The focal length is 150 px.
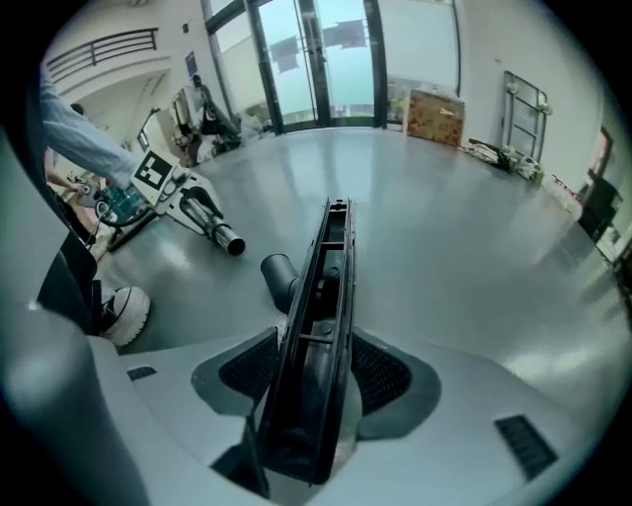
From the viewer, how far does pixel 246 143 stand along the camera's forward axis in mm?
1847

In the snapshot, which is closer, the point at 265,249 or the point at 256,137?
the point at 265,249

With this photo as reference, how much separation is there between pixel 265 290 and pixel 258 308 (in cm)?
2.7

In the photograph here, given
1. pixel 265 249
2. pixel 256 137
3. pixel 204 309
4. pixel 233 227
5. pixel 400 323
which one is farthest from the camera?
pixel 256 137

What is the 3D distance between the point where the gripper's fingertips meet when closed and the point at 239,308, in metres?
0.119

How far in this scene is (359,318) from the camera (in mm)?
153

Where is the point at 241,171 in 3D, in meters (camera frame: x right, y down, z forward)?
(-0.380, -0.442, 0.657)

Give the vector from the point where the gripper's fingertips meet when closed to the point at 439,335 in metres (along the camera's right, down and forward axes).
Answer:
(0.141, 0.031, 0.016)

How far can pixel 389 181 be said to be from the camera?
0.369 metres

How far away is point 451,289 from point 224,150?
320.0 centimetres

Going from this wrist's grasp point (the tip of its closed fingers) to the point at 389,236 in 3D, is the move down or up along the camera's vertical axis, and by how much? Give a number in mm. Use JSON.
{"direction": "up", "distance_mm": 87}

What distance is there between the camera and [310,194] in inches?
14.02

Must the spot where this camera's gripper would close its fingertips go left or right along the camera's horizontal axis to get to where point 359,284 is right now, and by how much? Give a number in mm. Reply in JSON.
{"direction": "right", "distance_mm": 62}

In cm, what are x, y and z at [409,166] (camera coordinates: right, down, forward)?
(34.8, -34.0, 45.2)

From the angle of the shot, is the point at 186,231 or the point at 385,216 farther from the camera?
the point at 186,231

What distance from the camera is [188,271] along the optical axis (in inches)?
9.52

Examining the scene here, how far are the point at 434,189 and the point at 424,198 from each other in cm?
8.9

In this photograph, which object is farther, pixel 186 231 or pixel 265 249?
pixel 186 231

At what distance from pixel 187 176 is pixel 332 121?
2.263m

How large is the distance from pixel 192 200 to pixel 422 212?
48.3 cm

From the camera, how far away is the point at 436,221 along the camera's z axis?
239 mm

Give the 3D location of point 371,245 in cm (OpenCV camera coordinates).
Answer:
(8.6, -1.9, 22.0)

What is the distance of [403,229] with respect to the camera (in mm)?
234

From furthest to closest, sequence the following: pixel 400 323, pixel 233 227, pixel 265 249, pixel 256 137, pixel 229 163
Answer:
pixel 256 137 > pixel 229 163 > pixel 233 227 > pixel 265 249 > pixel 400 323

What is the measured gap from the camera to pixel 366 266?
0.197 meters

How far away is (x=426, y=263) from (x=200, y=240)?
446 millimetres

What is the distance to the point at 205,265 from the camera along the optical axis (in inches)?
9.60
